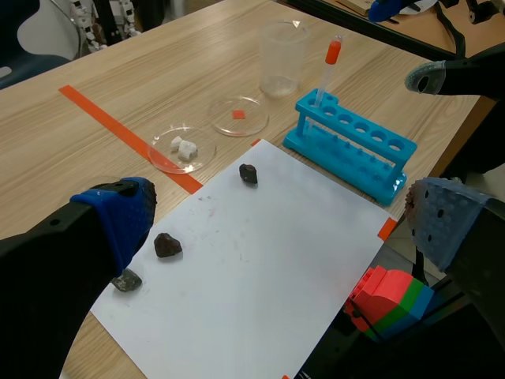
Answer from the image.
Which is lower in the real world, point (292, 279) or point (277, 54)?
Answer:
point (292, 279)
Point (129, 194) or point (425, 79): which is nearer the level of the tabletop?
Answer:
point (425, 79)
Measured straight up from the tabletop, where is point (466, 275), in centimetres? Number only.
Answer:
22.8
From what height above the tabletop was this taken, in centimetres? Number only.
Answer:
30.3
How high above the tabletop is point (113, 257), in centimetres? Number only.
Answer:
21.8
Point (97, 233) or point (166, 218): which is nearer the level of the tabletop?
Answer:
point (166, 218)
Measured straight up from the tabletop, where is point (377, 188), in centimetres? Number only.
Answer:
2.0
